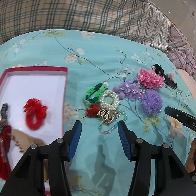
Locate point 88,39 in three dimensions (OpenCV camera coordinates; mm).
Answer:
(-36, -225, 311)

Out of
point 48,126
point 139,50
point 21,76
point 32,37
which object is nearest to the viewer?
point 48,126

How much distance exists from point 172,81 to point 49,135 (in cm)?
50.1

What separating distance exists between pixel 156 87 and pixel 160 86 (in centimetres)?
1.3

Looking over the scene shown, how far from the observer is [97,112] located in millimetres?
203

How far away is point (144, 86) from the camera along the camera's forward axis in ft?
0.866

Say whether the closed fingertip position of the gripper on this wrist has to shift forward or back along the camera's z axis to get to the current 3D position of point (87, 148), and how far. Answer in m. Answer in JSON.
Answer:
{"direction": "forward", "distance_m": 0.036}

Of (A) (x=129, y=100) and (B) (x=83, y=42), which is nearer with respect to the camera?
(A) (x=129, y=100)

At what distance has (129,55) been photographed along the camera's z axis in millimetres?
329

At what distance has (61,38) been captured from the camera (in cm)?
26.7

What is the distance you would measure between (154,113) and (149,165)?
20.0cm

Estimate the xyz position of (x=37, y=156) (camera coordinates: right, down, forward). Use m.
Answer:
(-0.052, 0.049, 0.055)

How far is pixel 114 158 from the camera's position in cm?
16.3

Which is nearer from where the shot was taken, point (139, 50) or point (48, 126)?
point (48, 126)

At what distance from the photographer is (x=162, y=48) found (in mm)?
489

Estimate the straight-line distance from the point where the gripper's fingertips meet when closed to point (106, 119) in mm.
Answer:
74

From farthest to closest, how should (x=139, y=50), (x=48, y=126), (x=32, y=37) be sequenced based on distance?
1. (x=139, y=50)
2. (x=32, y=37)
3. (x=48, y=126)

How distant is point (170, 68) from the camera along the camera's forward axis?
0.406 metres

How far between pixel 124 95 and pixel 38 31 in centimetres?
39.7

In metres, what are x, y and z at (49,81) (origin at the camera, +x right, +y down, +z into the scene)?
(-0.125, -0.042, 0.213)

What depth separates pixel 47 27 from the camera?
258mm

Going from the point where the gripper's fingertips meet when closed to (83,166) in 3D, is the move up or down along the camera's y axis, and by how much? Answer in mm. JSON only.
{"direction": "down", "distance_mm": 95}

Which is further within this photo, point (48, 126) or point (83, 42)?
point (83, 42)

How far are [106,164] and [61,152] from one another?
134mm

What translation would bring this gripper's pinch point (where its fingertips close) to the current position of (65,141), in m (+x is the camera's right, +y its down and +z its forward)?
(-0.032, 0.004, -0.054)

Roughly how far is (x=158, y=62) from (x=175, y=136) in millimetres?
355

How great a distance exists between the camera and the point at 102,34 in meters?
0.350
